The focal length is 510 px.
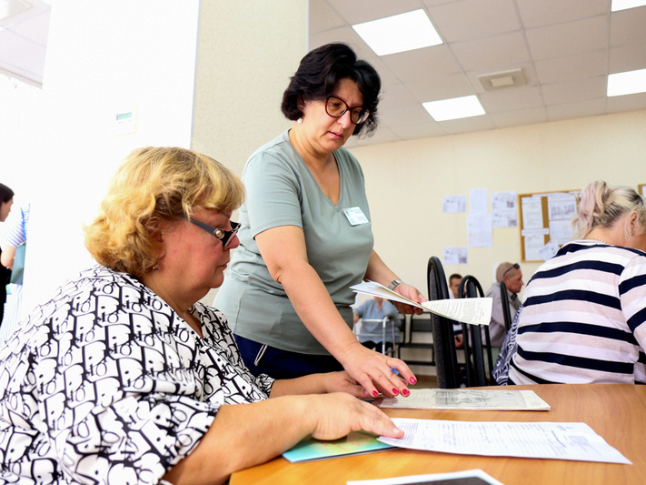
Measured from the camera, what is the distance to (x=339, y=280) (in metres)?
1.34

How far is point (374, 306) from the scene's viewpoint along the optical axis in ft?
20.4

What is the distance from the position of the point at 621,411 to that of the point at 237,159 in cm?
167

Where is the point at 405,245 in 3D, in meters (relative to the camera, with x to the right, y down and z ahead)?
(1.08, 0.04, 6.62)

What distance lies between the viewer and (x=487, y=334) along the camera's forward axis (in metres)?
2.02

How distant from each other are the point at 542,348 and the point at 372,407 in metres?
0.86

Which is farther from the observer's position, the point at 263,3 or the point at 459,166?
the point at 459,166

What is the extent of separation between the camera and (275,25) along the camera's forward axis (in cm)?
251

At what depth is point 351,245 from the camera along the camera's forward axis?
1.34 meters

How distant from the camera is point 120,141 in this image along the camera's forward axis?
2115 mm

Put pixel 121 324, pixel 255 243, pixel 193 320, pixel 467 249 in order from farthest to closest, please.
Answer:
1. pixel 467 249
2. pixel 255 243
3. pixel 193 320
4. pixel 121 324

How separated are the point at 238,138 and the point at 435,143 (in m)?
4.77

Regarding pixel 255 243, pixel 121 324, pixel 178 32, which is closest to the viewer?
pixel 121 324

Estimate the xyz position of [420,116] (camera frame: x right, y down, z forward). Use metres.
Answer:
(1.12, -1.45, 5.86)

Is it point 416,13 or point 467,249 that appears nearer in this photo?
point 416,13

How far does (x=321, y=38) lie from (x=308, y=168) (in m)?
3.31

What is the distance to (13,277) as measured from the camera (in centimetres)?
277

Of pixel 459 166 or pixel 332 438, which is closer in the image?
pixel 332 438

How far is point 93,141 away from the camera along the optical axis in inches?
86.1

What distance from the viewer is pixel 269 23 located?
8.03 ft

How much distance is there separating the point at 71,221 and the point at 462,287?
1.60 m

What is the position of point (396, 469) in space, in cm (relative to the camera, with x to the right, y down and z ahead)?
(9, 28, 63)

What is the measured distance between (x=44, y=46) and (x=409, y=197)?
4316 mm
